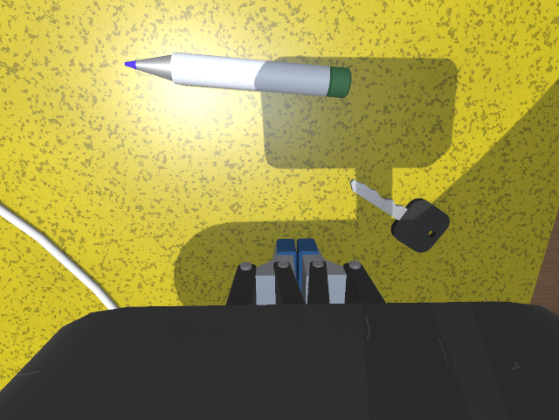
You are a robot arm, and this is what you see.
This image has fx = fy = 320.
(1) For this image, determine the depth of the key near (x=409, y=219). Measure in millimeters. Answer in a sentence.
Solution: The estimated depth of the key near (x=409, y=219) from the camera is 155 millimetres.
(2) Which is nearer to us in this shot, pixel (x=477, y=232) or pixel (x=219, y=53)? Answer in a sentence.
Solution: In this photo, of pixel (x=477, y=232) and pixel (x=219, y=53), the one closer to the camera is pixel (x=219, y=53).
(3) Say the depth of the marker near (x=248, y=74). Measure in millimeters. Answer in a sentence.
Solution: The distance from the camera to the marker near (x=248, y=74) is 123 millimetres.
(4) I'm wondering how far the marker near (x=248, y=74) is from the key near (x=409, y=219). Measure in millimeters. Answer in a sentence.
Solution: Taking depth into account, the key near (x=409, y=219) and the marker near (x=248, y=74) are 100 millimetres apart.
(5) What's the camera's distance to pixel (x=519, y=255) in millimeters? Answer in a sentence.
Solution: The distance from the camera to pixel (x=519, y=255) is 170 millimetres.
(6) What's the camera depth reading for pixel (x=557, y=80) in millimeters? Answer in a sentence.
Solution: From the viewpoint of this photo, pixel (x=557, y=80) is 143 millimetres away.
